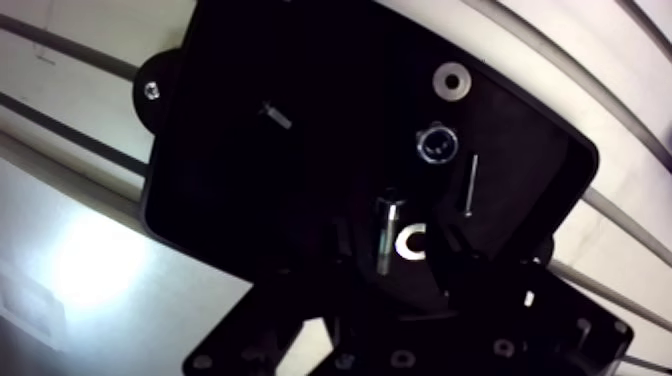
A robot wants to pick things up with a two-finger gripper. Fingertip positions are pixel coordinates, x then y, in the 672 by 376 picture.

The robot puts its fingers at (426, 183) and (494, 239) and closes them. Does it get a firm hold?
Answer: No

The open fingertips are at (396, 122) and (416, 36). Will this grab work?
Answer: No

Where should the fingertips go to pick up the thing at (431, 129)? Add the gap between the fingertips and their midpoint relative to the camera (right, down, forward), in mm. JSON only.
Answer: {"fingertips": [[397, 161], [471, 112]], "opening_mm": 41, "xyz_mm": [51, -25, 168]}

